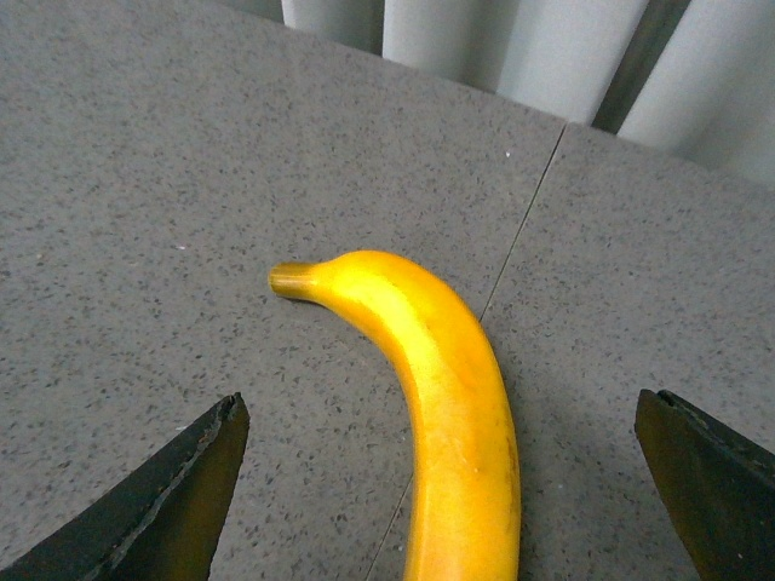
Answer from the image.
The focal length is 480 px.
Q1. Tell me whether the jaws would still fall short of the stored banana once pushed 1cm along their axis.
A1. yes

Q2. Find the left/right offset of the stored banana relative to the tips of the gripper. Use cm.
A2. 1.7cm to the right

